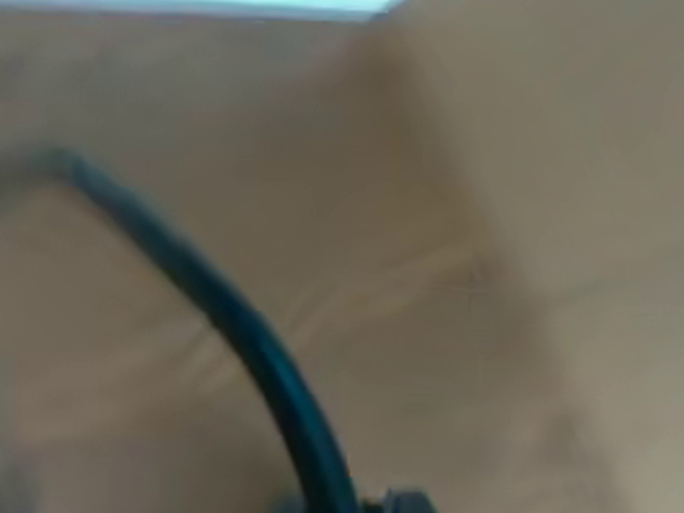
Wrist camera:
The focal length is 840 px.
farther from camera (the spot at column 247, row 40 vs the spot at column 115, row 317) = the spot at column 247, row 40
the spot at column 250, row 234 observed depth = 764mm
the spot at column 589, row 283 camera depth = 932mm
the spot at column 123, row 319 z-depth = 632mm
